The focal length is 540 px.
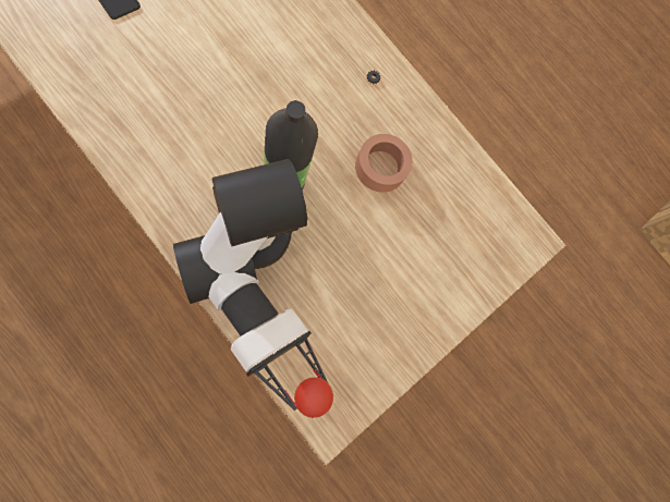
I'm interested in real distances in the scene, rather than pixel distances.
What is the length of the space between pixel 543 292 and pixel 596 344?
10.47 inches

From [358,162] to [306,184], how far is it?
0.387 ft

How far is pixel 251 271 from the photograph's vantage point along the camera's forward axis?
3.041 feet

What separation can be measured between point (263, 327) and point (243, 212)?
219 millimetres

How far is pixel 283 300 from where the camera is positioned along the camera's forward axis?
1071mm

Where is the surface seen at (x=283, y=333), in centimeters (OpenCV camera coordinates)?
(-8.5, 13.8, 91.4)

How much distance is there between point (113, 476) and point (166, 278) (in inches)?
23.56

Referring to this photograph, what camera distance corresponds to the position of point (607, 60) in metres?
2.25

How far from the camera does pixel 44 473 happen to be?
1.60 m

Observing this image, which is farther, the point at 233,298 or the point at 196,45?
the point at 196,45

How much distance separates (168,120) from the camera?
111.8cm

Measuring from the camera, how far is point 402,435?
1.77m

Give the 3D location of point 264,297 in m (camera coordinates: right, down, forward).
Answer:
(-0.120, 0.079, 0.925)

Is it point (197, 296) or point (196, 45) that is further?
point (196, 45)

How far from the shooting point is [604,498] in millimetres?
1822

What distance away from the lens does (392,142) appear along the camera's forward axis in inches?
44.54
